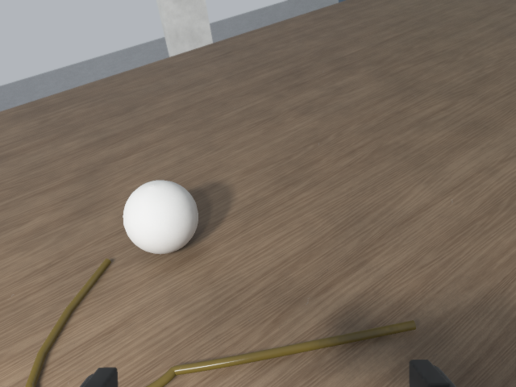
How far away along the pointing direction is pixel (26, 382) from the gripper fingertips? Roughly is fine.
0.16 m
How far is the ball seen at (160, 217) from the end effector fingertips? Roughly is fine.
0.25 m
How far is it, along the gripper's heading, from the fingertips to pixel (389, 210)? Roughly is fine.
0.28 m
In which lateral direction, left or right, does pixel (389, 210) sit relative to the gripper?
right
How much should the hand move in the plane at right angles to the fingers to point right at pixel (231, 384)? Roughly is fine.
left 0.02 m / down 0.07 m
